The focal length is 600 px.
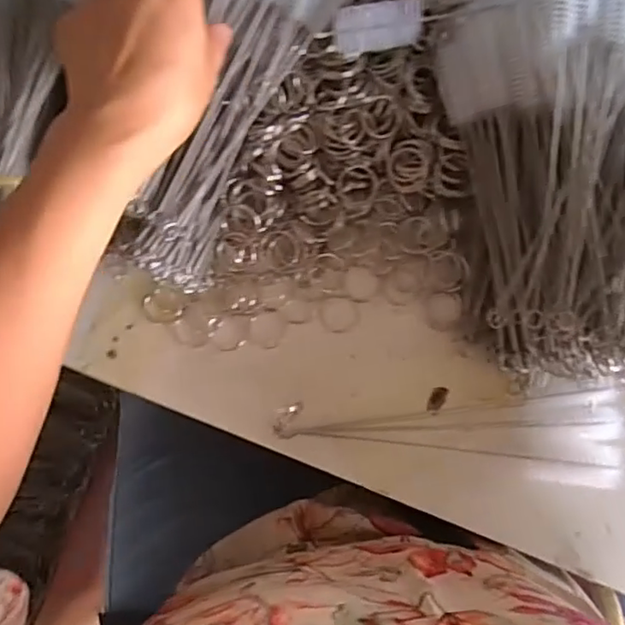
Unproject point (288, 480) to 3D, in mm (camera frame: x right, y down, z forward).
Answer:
(-20, 137, 486)

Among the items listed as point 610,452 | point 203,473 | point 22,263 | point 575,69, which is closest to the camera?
point 22,263

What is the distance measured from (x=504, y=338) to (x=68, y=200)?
245 millimetres

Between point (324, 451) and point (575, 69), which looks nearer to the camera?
point (575, 69)

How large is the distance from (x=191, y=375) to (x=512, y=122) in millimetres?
240

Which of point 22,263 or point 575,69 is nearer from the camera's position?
point 22,263

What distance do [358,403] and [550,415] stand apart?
115 mm

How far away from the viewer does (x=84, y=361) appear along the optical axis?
38.0cm

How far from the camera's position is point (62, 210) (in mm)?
260

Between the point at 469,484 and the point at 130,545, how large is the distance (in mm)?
275

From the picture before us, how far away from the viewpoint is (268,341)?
0.386 metres

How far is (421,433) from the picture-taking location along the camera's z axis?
14.86 inches

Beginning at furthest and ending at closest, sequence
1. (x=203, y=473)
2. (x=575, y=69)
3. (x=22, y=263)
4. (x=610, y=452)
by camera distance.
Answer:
(x=203, y=473), (x=610, y=452), (x=575, y=69), (x=22, y=263)

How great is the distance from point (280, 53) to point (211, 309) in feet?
0.524

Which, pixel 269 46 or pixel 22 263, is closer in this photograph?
pixel 22 263

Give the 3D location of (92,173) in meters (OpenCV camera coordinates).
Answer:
(-0.098, -0.061, 0.266)

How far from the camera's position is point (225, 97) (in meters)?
0.369

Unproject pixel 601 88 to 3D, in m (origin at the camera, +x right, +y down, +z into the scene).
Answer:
(0.147, -0.114, 0.321)

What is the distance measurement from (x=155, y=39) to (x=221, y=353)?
18.4 cm

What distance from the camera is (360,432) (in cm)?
37.9

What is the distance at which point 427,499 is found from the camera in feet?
1.216

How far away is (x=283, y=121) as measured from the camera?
37.4 centimetres

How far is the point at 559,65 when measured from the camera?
321mm
